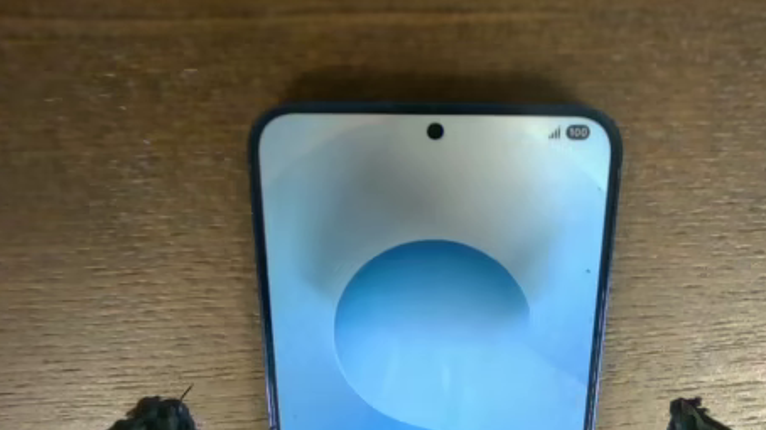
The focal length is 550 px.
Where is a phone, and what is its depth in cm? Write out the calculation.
Pixel: (434, 206)
Edge pixels: (264, 323), (603, 323)
Size in the image = 603 - 264 = 339 px
Physical size: about 7.7 cm
Distance = focal length * physical size / size in the image = 550 * 7.7 / 339 = 12.5 cm
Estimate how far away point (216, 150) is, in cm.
12.1
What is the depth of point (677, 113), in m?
0.122
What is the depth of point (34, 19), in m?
0.113
